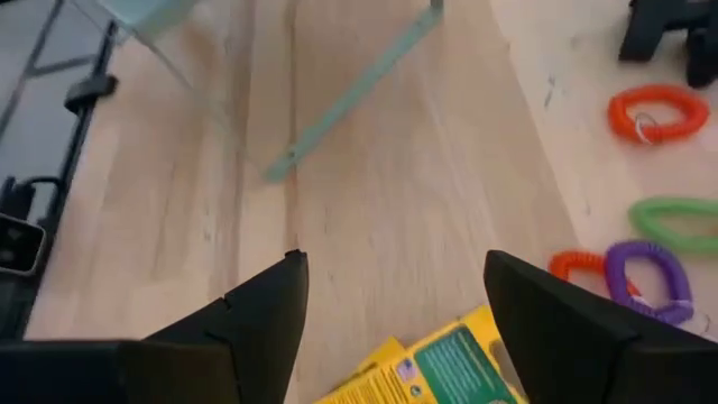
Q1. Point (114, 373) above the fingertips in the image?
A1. Nope.

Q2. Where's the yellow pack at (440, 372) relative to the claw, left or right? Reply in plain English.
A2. It's right for the yellow pack at (440, 372).

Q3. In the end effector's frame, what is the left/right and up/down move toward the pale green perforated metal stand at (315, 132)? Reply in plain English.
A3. Go 4.9 centimeters to the left and 0.5 centimeters up.

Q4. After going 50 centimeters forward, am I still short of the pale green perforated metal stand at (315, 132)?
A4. Nope

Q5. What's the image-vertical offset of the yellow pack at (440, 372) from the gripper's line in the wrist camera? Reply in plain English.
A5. 9.3 centimeters down.

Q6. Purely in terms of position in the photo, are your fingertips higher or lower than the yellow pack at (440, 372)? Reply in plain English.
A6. In the photo, the fingertips appear higher than the yellow pack at (440, 372).

